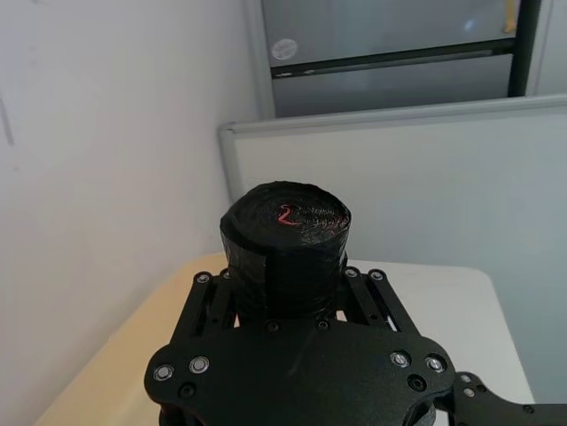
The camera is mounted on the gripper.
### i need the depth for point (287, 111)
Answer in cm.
About 113.4 cm from the camera.

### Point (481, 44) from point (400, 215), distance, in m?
About 0.582 m, straight-line.

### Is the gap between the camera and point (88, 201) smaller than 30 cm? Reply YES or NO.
NO.

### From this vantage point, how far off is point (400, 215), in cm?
I'd estimate 75.6 cm.

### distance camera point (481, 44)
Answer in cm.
It's about 94.7 cm away.

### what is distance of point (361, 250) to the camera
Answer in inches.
Around 31.7 in.

